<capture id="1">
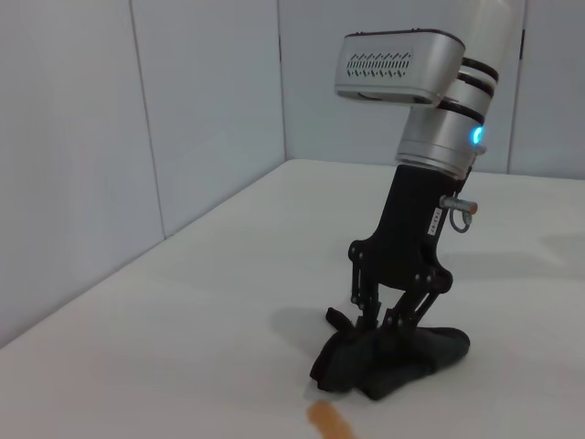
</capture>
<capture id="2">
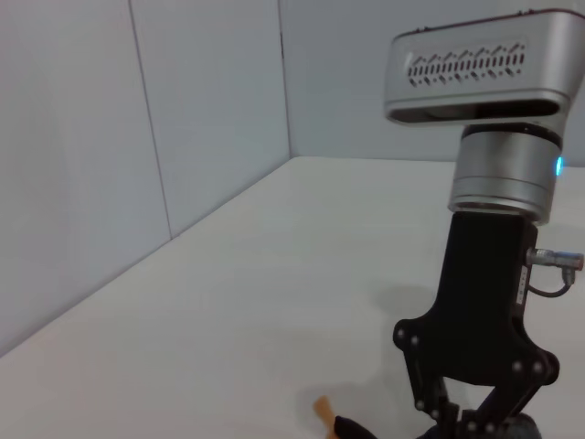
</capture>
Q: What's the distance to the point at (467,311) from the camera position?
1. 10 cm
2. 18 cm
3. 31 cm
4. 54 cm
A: 3
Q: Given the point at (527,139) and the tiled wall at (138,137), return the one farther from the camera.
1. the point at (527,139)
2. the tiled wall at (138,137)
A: 2
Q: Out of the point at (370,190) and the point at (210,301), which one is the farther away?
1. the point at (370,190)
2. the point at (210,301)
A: 1
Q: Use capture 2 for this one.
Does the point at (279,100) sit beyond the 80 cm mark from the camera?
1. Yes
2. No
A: 1
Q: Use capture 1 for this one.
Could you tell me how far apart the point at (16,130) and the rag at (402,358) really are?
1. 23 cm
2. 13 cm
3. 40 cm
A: 3
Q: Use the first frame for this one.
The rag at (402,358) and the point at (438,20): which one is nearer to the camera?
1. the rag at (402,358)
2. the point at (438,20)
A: 1
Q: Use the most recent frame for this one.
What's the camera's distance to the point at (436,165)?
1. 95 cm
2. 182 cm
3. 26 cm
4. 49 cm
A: 1
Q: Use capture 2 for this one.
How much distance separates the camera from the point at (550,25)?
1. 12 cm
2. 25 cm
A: 2
